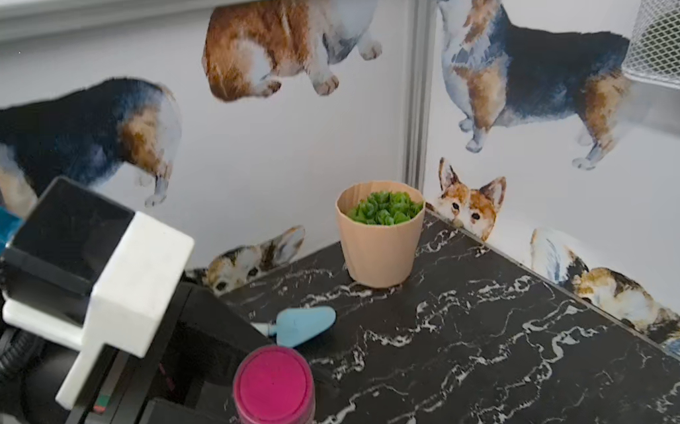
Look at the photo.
**From the viewpoint of this shot, is the pink jar at (273,391) under 20 cm away?**
Yes.

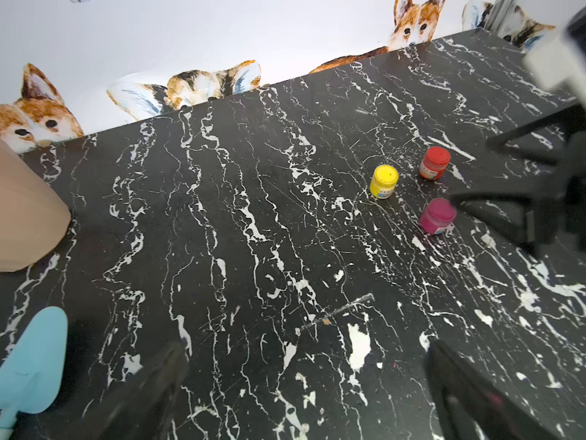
**From the viewpoint of this shot, is the spot at (166,288) under 18 cm away?**
No.

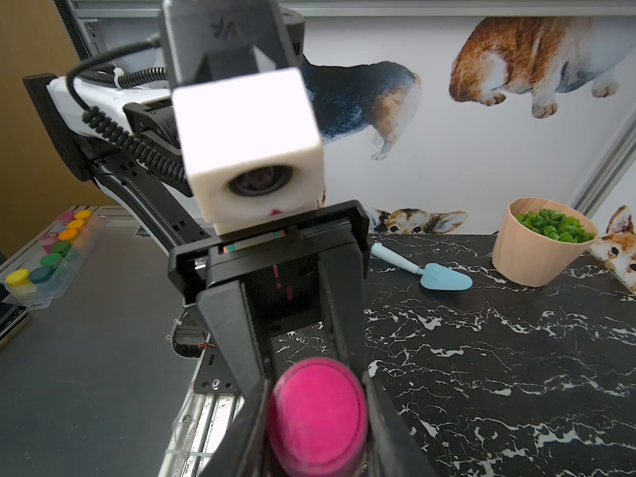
**From the viewpoint of this shot, is the spot at (78,224) under 100 cm away?**
Yes.

